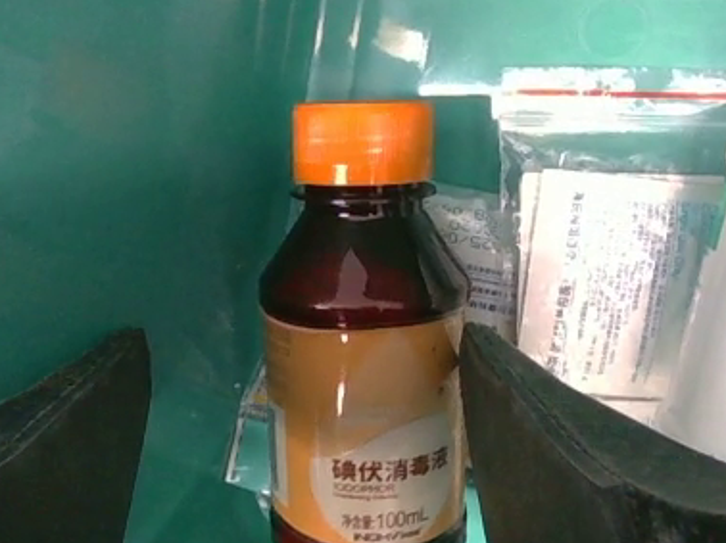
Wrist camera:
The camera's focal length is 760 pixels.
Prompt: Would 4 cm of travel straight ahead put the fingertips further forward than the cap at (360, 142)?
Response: yes

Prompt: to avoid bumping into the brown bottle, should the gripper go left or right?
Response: left

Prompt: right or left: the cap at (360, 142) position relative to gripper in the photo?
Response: right

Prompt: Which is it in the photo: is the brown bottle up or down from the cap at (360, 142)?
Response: down

